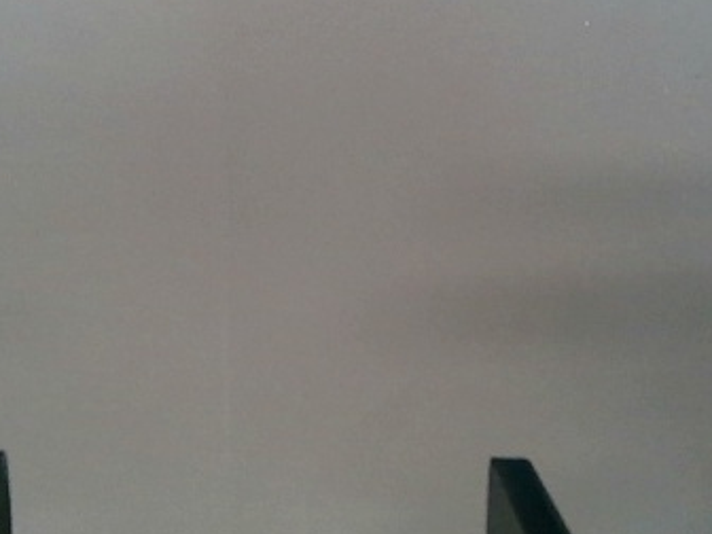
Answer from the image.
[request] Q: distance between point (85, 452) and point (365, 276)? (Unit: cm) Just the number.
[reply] 24.6
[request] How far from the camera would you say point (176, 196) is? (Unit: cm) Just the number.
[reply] 55.7
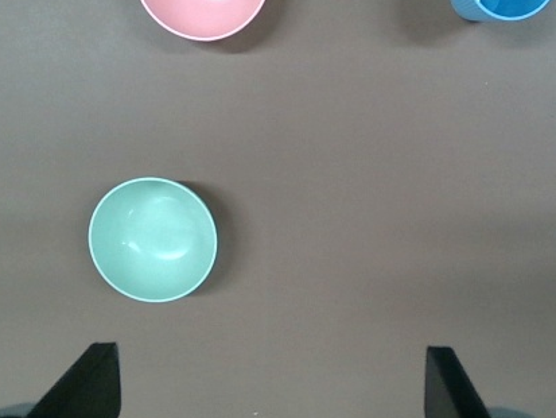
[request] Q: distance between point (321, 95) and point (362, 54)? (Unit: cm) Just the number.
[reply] 6.4
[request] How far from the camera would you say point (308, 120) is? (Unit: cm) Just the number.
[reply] 57.6
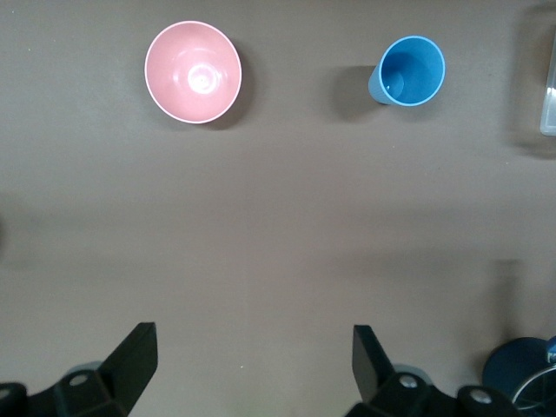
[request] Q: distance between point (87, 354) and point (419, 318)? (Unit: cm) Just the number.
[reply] 61.3
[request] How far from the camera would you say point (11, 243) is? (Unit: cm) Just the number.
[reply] 57.5
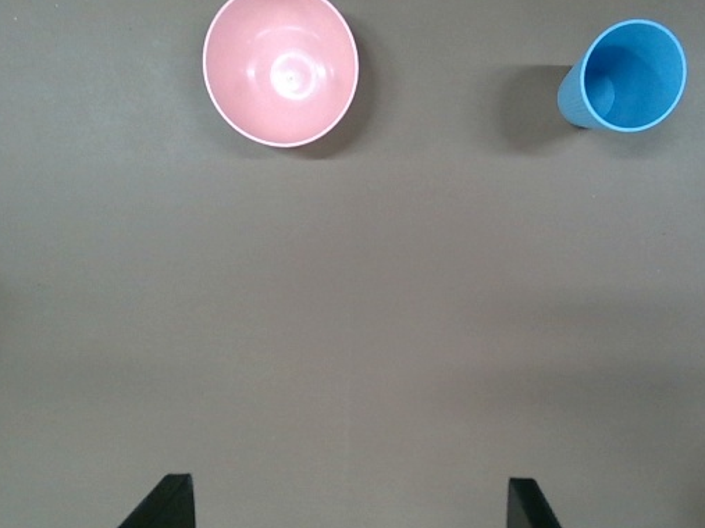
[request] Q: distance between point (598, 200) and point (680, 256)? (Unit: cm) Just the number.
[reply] 10.6
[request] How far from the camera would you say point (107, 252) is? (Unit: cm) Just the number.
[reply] 57.6
